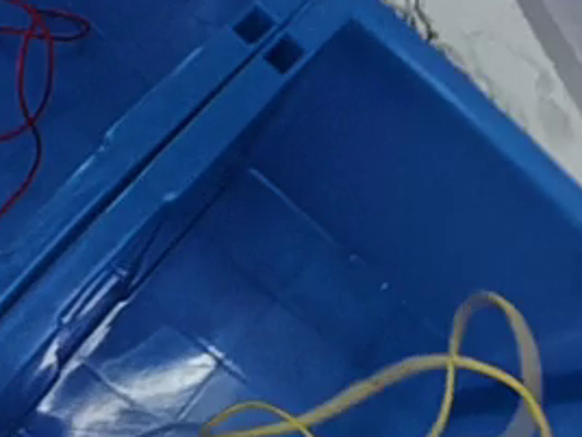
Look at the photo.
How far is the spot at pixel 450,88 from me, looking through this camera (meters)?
It's 0.205 meters away.
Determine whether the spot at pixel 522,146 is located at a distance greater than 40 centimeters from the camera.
no
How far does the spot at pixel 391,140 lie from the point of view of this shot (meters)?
Depth: 0.231 meters.
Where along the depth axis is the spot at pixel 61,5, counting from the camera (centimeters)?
Roughly 29.0 centimeters.
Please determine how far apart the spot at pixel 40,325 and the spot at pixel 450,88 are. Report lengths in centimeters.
Close to 12.6 centimeters.
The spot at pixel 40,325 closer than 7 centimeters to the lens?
no
